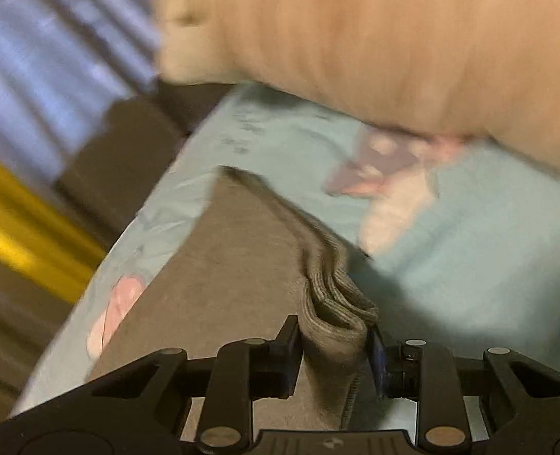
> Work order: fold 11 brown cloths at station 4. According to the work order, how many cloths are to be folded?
11 cloths
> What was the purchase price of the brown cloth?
The photo does not allow one to tell.
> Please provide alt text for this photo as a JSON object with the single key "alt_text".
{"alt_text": "Black gripper fingers at a bunched part of a brown cloth lying on a pale blue-green patterned fabric surface, with a plump beige object at the top right."}
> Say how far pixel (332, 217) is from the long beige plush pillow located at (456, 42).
About 141 millimeters
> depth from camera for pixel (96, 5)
About 942 millimeters
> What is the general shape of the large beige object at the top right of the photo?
Long and rounded, roughly cylindrical
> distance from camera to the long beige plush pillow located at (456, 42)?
About 147 millimeters
